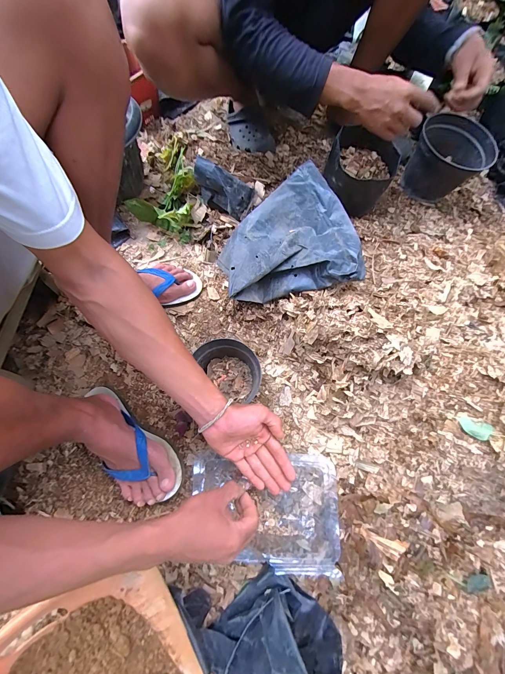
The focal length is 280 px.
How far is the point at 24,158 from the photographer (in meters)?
0.238

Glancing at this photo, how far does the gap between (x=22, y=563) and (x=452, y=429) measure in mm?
584

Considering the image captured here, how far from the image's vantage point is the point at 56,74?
0.924ft

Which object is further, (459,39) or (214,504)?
(459,39)

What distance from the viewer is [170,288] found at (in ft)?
2.036

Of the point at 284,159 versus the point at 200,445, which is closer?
the point at 200,445

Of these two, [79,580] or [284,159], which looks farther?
[284,159]

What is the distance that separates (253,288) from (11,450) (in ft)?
1.436

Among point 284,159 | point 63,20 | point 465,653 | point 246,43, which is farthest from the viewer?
point 284,159

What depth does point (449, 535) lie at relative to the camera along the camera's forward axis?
0.434 meters

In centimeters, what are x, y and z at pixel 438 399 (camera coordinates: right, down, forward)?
(31.3, 10.5, 47.5)

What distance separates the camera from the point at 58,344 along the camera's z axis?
23.91 inches

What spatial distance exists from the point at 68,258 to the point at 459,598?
2.286ft

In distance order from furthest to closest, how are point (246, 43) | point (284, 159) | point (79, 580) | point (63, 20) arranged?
point (284, 159)
point (246, 43)
point (79, 580)
point (63, 20)

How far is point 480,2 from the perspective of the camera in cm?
82.3

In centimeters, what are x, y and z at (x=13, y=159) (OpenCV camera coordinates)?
(-19.7, -14.6, 23.1)

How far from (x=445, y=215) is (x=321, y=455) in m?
0.693

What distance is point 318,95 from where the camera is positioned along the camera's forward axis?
54.2cm

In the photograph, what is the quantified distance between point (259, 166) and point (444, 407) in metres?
0.683

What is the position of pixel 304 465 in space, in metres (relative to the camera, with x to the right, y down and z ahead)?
(0.093, 0.229, 0.503)

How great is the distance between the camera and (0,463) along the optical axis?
0.274 m

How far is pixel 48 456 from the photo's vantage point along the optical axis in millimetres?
530

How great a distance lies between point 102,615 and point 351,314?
2.015 feet
